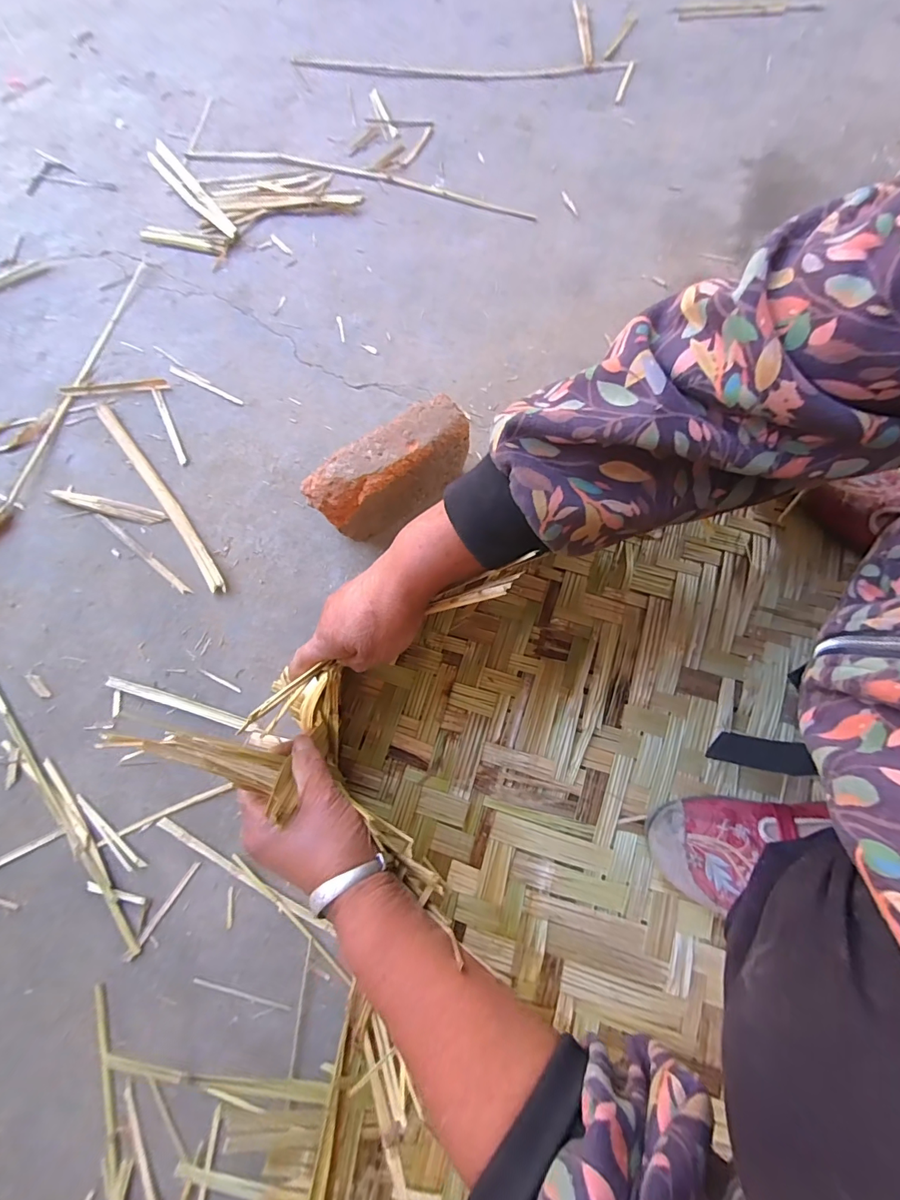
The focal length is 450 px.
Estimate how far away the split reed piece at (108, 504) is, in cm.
50.3
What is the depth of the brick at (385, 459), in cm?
45.3
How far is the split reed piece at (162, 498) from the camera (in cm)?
50.0
